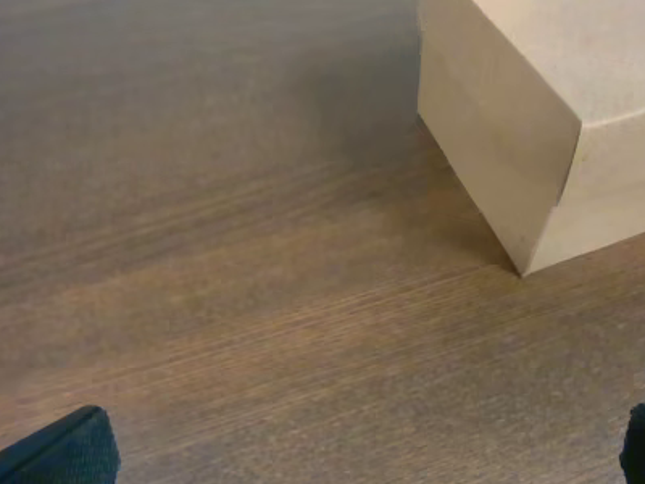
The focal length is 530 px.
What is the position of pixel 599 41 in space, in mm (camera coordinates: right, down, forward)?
(107, -78, 192)

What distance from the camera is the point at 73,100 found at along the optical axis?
0.36 metres

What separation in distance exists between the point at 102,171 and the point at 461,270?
0.711ft

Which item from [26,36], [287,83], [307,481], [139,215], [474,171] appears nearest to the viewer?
[307,481]

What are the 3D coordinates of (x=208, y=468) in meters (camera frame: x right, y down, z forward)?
(-0.046, 0.092, 0.217)

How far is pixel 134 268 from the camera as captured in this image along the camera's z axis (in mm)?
280

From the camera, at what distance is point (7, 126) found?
0.35 meters

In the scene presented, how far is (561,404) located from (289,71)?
0.884 feet

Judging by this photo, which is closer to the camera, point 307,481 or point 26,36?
point 307,481

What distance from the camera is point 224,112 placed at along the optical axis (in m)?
0.34

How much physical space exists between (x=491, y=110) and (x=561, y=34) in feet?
0.14

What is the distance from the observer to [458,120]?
270mm

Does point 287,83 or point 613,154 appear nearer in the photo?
point 613,154

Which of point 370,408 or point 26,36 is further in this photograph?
point 26,36

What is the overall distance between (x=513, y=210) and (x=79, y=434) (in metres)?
0.20

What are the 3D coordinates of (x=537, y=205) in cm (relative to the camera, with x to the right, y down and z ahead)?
(9.2, -1.6, 21.7)

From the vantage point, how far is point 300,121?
0.33 metres

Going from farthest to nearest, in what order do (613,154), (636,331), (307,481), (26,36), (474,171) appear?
(26,36) > (474,171) > (636,331) > (307,481) > (613,154)

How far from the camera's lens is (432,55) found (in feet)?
0.91

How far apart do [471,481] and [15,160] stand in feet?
1.03

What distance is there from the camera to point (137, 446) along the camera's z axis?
226 mm

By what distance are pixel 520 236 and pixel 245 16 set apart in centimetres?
28.2

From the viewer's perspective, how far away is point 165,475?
0.714ft
